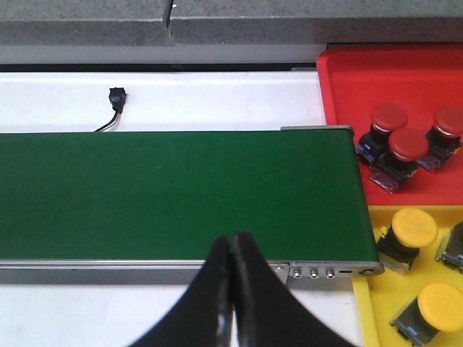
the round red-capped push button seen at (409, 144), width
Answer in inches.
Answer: 1.4
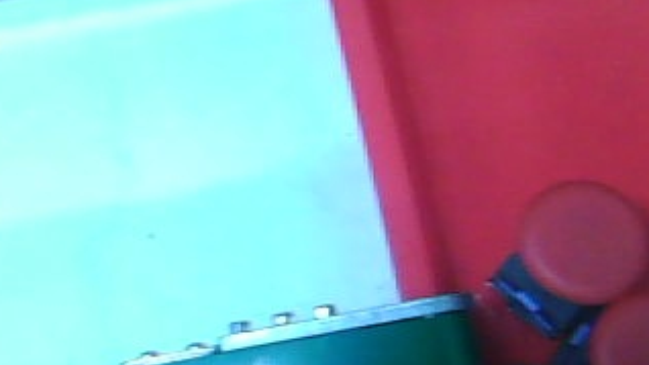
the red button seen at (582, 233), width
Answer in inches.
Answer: 1.4
